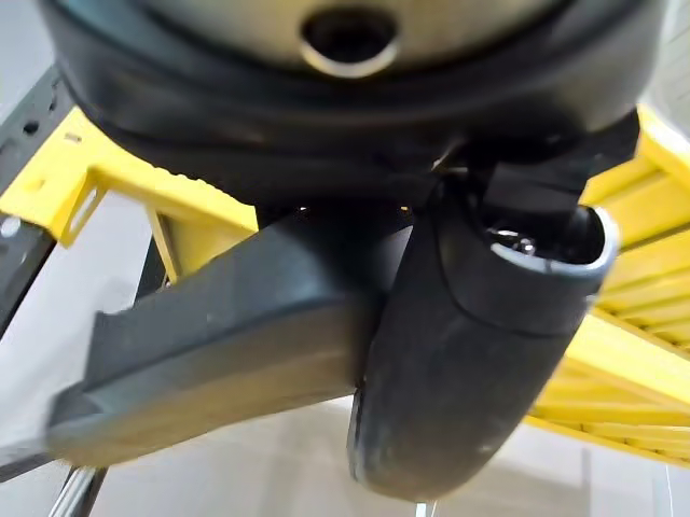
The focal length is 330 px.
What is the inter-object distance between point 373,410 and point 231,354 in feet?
0.14

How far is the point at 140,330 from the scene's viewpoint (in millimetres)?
103

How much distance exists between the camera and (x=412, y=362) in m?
0.07

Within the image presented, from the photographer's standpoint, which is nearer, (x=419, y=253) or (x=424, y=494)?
(x=419, y=253)

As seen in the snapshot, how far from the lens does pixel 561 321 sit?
0.202 ft

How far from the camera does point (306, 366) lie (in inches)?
3.64

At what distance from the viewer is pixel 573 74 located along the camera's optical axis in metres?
0.04

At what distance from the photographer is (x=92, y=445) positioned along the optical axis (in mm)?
119

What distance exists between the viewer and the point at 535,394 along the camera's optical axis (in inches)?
2.86

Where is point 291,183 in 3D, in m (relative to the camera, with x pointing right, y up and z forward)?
(-0.013, 0.018, 0.066)

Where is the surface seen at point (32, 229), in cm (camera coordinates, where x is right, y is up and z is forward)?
(-18.4, 2.6, 18.5)

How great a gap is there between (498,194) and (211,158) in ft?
0.17

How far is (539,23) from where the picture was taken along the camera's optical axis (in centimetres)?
4.2

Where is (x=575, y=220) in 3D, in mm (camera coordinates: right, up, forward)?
(40, 10, 60)

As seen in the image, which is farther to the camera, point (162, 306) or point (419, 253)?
point (162, 306)

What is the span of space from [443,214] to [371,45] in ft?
0.10

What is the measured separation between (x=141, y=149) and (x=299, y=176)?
0.094ft

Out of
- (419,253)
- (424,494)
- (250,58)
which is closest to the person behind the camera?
(250,58)

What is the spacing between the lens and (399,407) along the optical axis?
3.15 inches

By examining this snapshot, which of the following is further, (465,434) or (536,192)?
(465,434)

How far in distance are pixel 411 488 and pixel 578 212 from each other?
0.274 ft

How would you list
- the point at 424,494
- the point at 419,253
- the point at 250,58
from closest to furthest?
the point at 250,58
the point at 419,253
the point at 424,494
